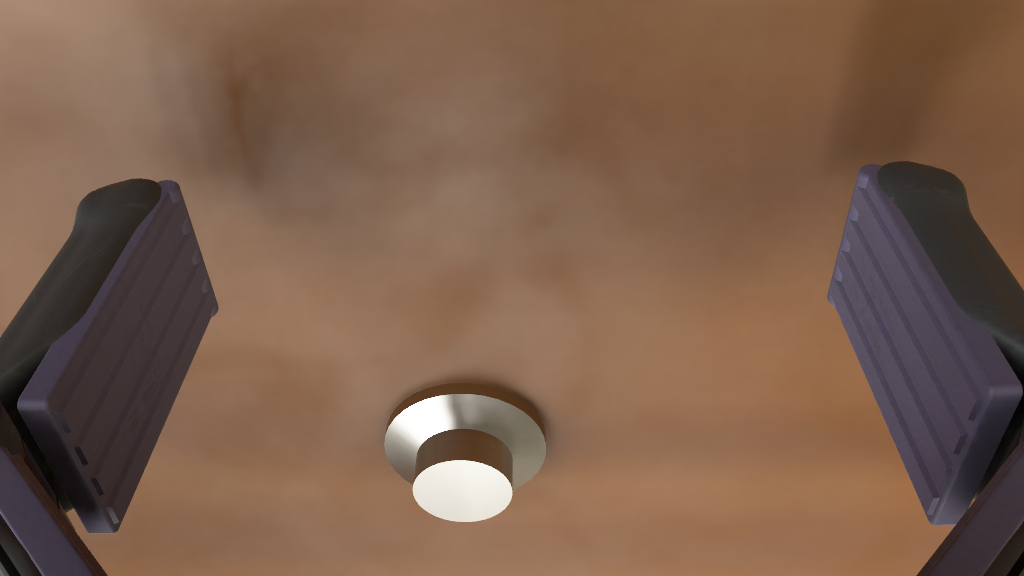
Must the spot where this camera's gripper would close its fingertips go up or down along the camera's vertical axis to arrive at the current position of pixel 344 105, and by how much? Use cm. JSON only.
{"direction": "up", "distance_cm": 2.1}

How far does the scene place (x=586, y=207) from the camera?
153 mm

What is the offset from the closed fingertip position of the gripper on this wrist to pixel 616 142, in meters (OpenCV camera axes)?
(0.016, -0.016, 0.008)

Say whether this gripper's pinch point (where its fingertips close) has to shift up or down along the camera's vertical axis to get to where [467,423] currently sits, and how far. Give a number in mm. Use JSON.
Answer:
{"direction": "down", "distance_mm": 35}

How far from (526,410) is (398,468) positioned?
0.105 ft

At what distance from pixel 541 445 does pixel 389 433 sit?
3.2 centimetres

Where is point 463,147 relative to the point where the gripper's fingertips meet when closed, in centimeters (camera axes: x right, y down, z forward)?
(-0.9, -1.5, 0.9)

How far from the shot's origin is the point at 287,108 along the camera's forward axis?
141mm

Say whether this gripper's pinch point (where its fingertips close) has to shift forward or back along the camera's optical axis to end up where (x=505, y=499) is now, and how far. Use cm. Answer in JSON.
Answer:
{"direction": "forward", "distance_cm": 4.6}

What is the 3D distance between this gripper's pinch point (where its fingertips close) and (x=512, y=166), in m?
0.02

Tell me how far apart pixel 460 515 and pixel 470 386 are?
1.10 inches

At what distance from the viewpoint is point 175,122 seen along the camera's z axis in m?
0.14

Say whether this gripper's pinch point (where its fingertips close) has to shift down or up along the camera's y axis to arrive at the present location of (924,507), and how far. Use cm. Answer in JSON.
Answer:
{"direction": "down", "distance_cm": 3.4}

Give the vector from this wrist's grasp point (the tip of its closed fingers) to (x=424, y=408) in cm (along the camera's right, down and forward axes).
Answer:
(-1.8, 3.2, 4.4)

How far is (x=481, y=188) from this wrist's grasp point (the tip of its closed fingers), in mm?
18

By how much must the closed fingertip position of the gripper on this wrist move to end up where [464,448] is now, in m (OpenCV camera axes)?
(-0.010, 0.039, 0.041)

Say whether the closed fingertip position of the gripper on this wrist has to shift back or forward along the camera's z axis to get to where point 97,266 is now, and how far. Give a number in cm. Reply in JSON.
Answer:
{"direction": "back", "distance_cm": 2.3}

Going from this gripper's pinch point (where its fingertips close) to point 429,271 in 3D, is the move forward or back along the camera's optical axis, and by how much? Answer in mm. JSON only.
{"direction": "forward", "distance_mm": 26}

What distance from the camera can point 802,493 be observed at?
0.20 meters

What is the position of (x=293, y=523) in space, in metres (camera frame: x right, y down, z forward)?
(-0.051, 0.055, 0.212)
